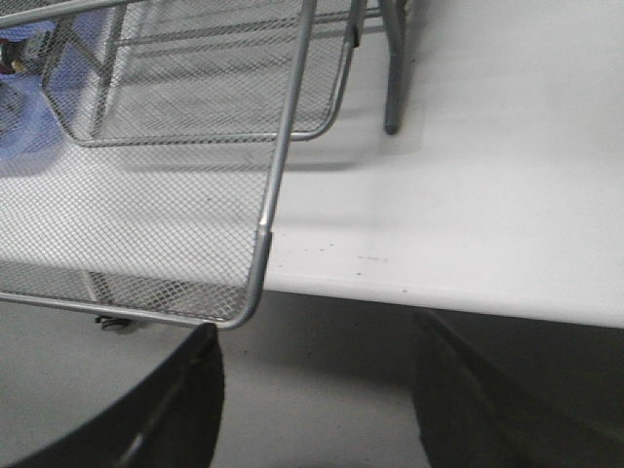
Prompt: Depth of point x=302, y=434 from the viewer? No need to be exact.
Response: 104 cm

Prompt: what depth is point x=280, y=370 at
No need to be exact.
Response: 112 cm

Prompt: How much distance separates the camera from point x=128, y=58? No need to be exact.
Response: 43 cm

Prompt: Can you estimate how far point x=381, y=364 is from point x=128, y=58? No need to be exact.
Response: 81 cm

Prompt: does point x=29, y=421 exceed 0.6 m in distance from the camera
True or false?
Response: True

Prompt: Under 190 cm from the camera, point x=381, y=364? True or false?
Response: True

